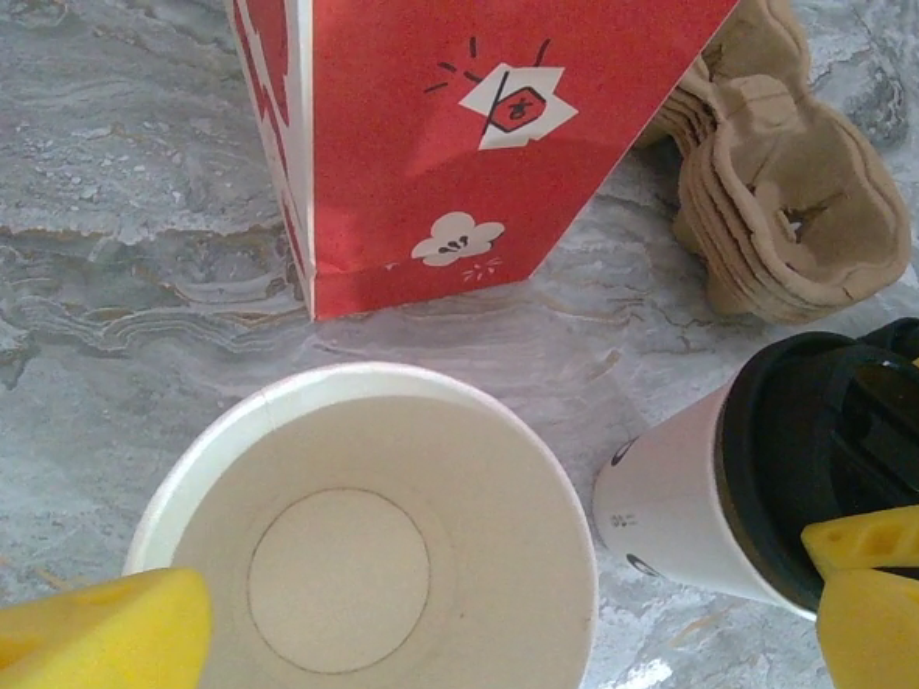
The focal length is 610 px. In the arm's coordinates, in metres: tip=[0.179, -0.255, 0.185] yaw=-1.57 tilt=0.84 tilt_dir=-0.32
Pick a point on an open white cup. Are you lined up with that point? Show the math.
Open white cup: pixel (342, 576)
Where the gripper would land if lowered straight down: (387, 596)
Gap right in the image ≈ -0.015 m
Gap up in the image ≈ 0.006 m
Image right, in the arm's axes = (cos(yaw), sin(yaw)) = (cos(-1.57), sin(-1.57)) = (0.001, -1.000)
Image up, in the arm's axes = (-sin(yaw), cos(yaw)) = (1.000, 0.001)
Move = gap right · image right + gap up · image up = -0.015 · (0.001, -1.000) + 0.006 · (1.000, 0.001) = (0.006, 0.015) m
New position = tip + move = (0.179, -0.255) + (0.006, 0.015) = (0.185, -0.240) m
Length of the move = √(0.006² + 0.015²) = 0.016 m
Lined up (within 0.02 m)? 0.016 < 0.02, so yes
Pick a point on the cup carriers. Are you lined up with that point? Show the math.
Cup carriers: pixel (793, 218)
Where the gripper would land if lowered straight down: (387, 596)
Gap right in the image ≈ 0.212 m
Gap up in the image ≈ 0.199 m
Image right, in the arm's axes = (cos(yaw), sin(yaw)) = (cos(-1.57), sin(-1.57)) = (0.001, -1.000)
Image up, in the arm's axes = (-sin(yaw), cos(yaw)) = (1.000, 0.001)
Move = gap right · image right + gap up · image up = 0.212 · (0.001, -1.000) + 0.199 · (1.000, 0.001) = (0.199, -0.212) m
New position = tip + move = (0.179, -0.255) + (0.199, -0.212) = (0.378, -0.467) m
Length of the move = √(0.199² + (-0.212)²) = 0.291 m
Lined up (within 0.02 m)? 0.291 ≥ 0.02, so no
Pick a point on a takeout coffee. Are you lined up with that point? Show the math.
Takeout coffee: pixel (669, 498)
Where the gripper would land if lowered straight down: (387, 596)
Gap right in the image ≈ 0.088 m
Gap up in the image ≈ 0.032 m
Image right, in the arm's axes = (cos(yaw), sin(yaw)) = (cos(-1.57), sin(-1.57)) = (0.001, -1.000)
Image up, in the arm's axes = (-sin(yaw), cos(yaw)) = (1.000, 0.001)
Move = gap right · image right + gap up · image up = 0.088 · (0.001, -1.000) + 0.032 · (1.000, 0.001) = (0.032, -0.088) m
New position = tip + move = (0.179, -0.255) + (0.032, -0.088) = (0.211, -0.343) m
Length of the move = √(0.032² + (-0.088)²) = 0.094 m
Lined up (within 0.02 m)? 0.094 ≥ 0.02, so no
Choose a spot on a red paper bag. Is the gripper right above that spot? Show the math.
Red paper bag: pixel (451, 140)
Where the gripper would land if lowered straight down: (387, 596)
Gap right in the image ≈ -0.002 m
Gap up in the image ≈ 0.124 m
Image right, in the arm's axes = (cos(yaw), sin(yaw)) = (cos(-1.57), sin(-1.57)) = (0.001, -1.000)
Image up, in the arm's axes = (-sin(yaw), cos(yaw)) = (1.000, 0.001)
Move = gap right · image right + gap up · image up = -0.002 · (0.001, -1.000) + 0.124 · (1.000, 0.001) = (0.124, 0.002) m
New position = tip + move = (0.179, -0.255) + (0.124, 0.002) = (0.303, -0.253) m
Length of the move = √(0.124² + 0.002²) = 0.124 m
Lined up (within 0.02 m)? 0.124 ≥ 0.02, so no
